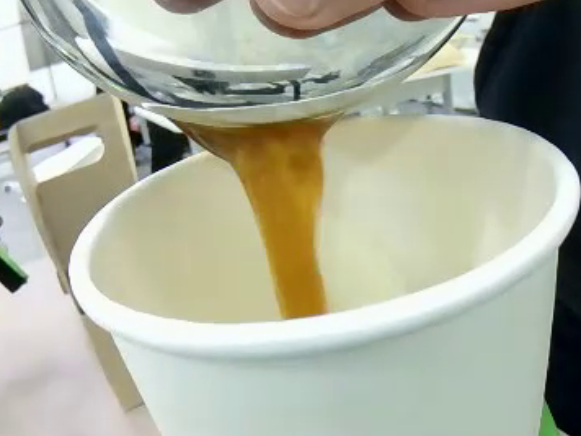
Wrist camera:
How far does the surface at (x=0, y=325) lie from the point of view of this shot?
1. 24 centimetres 2. 62 centimetres 3. 99 centimetres 4. 39 centimetres
2
Using depth, how far is the surface at (x=315, y=330) from the surface at (x=141, y=409)?
1. 41 centimetres 2. 167 centimetres 3. 83 centimetres
1
How much farther than the surface at (x=315, y=330) is the surface at (x=69, y=232) from the camera?
1. 40 centimetres 2. 77 centimetres
1
Please tell me the depth of the surface at (x=141, y=409) as seen from the camera.
1. 90 centimetres 2. 21 centimetres 3. 44 centimetres
3
